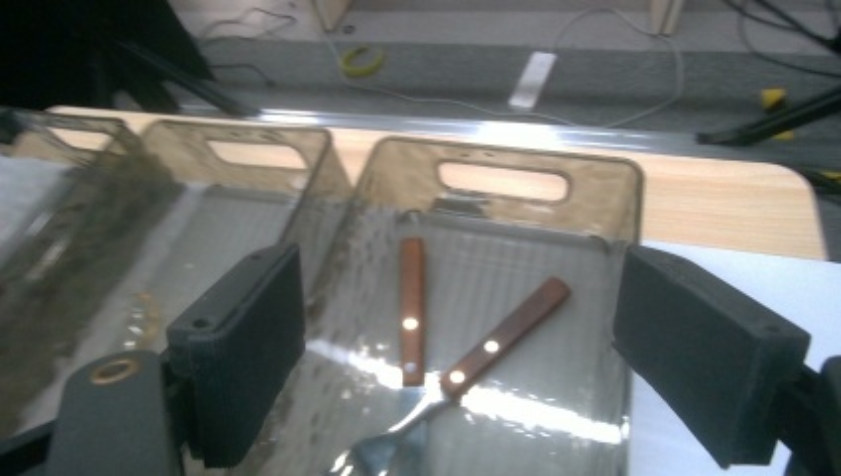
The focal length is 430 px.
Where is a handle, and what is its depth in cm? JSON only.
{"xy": [532, 312], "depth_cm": 26.6}
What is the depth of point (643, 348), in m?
0.090
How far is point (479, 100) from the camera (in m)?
1.330
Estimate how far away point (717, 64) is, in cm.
124.2
